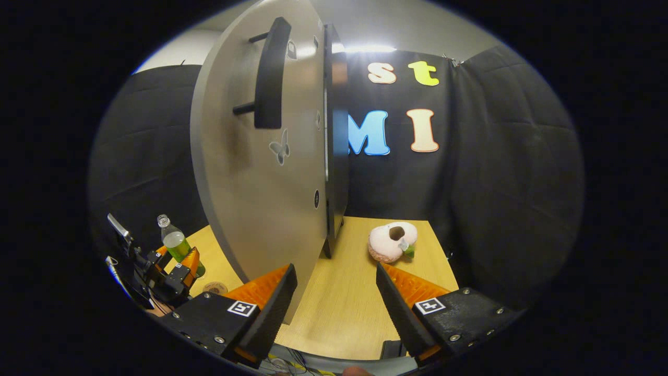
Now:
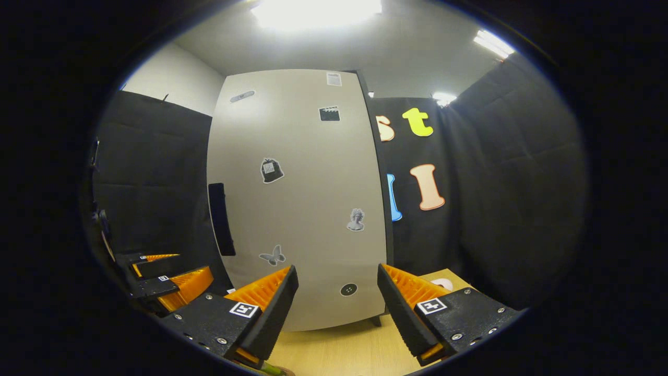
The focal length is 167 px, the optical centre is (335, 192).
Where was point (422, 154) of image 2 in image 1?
[422, 100]
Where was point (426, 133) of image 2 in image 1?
[430, 83]
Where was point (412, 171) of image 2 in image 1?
[409, 113]
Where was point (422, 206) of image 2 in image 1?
[414, 146]
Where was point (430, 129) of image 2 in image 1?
[436, 81]
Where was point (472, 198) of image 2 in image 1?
[469, 153]
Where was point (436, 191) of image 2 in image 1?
[431, 136]
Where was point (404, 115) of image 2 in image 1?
[410, 65]
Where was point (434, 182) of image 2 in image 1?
[430, 127]
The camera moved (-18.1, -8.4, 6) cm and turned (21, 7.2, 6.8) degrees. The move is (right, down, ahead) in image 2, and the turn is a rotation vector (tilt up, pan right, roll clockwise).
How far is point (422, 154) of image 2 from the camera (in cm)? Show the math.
Same point in image 1: (422, 100)
Lens distortion: too large to triangulate
Depth by eye ≈ 86.1 cm
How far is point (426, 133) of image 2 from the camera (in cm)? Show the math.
Same point in image 1: (430, 83)
Lens distortion: too large to triangulate
Depth by eye ≈ 87.8 cm
